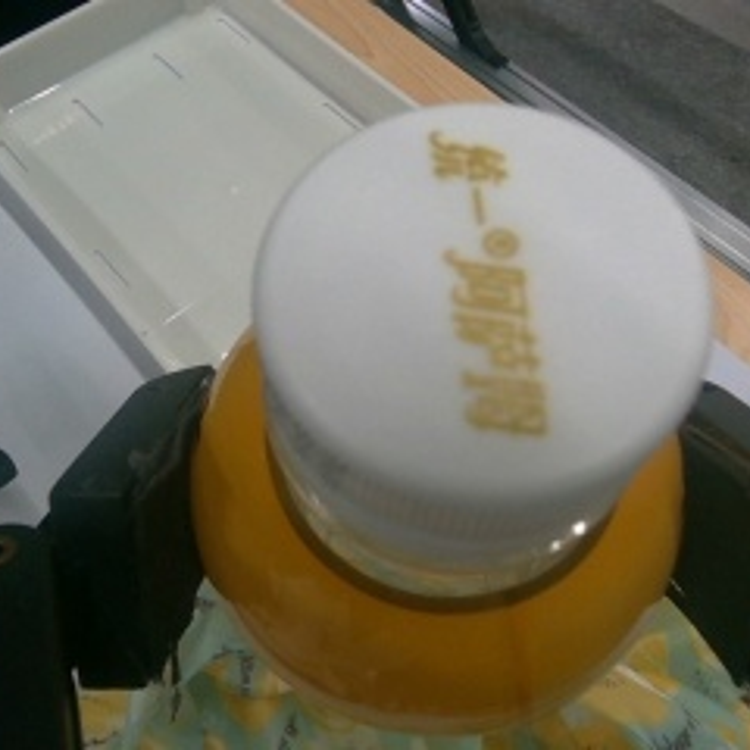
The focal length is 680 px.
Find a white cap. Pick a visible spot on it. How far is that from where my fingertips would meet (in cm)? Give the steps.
Where the fingertips would meet: at (418, 414), depth ≈ 11.2 cm
White cap: at (482, 292), depth ≈ 5.0 cm
Forward = object depth - fingertip depth = 5.0 - 11.2 = -6.2 cm
Right of the fingertips ≈ 0.0 cm
Down from the fingertips ≈ -1.3 cm
Straight-line distance = √(forward² + right² + down²) = √((-6.2)² + 0.0² + (-1.3)²) = 6.3 cm
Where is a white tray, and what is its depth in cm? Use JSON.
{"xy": [151, 117], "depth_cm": 43.8}
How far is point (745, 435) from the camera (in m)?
0.078
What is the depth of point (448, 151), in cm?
5.5
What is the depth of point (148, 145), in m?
0.427
